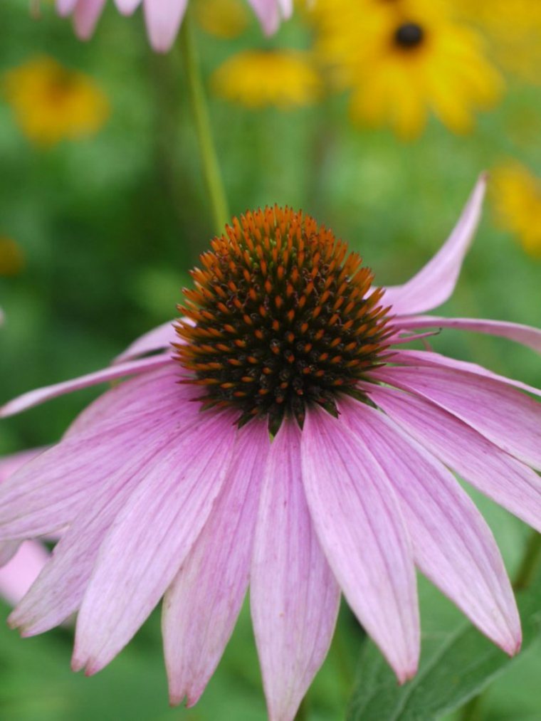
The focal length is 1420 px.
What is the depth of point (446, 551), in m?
0.196
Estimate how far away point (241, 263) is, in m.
0.240
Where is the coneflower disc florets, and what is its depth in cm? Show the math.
Pixel: (279, 319)
Edge pixels: (240, 423), (320, 228)
Apparent size = √((320 − 240)² + (423 − 228)²) = 211 px
Real size ≈ 3.5 cm
Distance = focal length × real size / apparent size = 1420 × 3.5 / 211 = 23.6 cm
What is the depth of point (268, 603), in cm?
19.4
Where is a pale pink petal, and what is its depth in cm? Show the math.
Pixel: (214, 574)
Edge pixels: (175, 704), (262, 423)
Apparent size = √((262 − 175)² + (704 − 423)²) = 294 px
Real size ≈ 4.1 cm
Distance = focal length × real size / apparent size = 1420 × 4.1 / 294 = 19.8 cm
